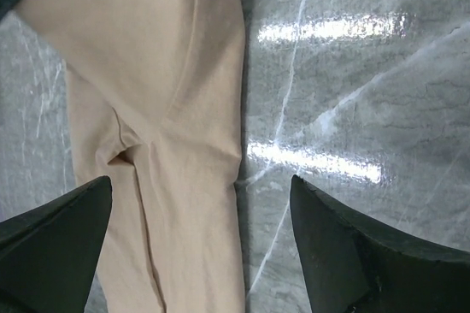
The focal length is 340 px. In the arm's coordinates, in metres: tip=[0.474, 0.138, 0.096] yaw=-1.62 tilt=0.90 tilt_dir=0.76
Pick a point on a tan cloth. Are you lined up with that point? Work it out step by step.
Tan cloth: at (140, 15)
Going straight down, the gripper lands at: (290, 144)
Error right in the image ≈ -0.092 m
Error up in the image ≈ 0.076 m
Image right, in the arm's axes = (cos(yaw), sin(yaw)) = (cos(-1.62), sin(-1.62)) = (-0.049, -0.999)
Image up, in the arm's axes = (-sin(yaw), cos(yaw)) = (0.999, -0.049)
Move = error right · image right + error up · image up = -0.092 · (-0.049, -0.999) + 0.076 · (0.999, -0.049) = (0.080, 0.088) m
Goal = tip + move = (0.474, 0.138) + (0.080, 0.088) = (0.554, 0.226) m
Length of the move = √(0.080² + 0.088²) = 0.119 m
Lined up (within 0.02 m)? 0.119 ≥ 0.02, so no
